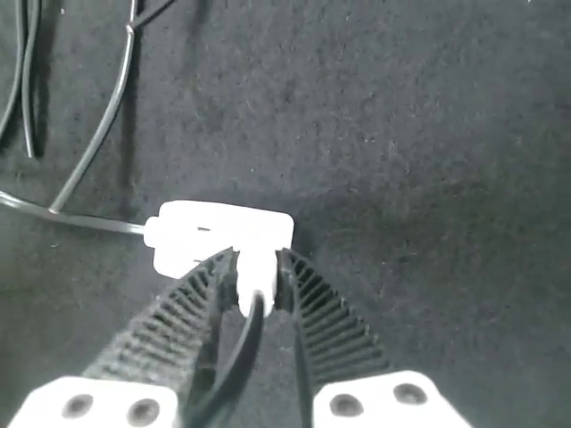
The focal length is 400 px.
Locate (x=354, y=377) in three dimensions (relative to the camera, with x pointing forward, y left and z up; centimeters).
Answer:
(8.3, -1.5, -3.5)

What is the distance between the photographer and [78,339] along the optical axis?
0.18 meters

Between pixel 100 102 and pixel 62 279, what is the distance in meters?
0.08

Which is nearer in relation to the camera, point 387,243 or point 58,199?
point 387,243

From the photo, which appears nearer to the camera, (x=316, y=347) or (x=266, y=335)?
(x=316, y=347)

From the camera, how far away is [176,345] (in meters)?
0.09

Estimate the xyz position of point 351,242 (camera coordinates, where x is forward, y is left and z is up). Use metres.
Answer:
(0.153, -0.027, -0.013)

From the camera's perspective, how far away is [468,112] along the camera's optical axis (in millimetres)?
142

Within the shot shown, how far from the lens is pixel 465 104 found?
0.467 feet

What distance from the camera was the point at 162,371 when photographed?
8.2 centimetres

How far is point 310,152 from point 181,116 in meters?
0.05

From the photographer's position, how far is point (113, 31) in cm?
16.6

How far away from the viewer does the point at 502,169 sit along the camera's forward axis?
5.58 inches

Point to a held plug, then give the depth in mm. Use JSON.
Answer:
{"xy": [257, 285], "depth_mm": 119}

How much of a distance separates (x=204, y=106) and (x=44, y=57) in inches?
2.96

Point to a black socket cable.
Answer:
(86, 221)

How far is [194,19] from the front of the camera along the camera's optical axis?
15.9 centimetres

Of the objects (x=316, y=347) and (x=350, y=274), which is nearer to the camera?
(x=316, y=347)

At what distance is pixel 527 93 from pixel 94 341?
7.71 inches
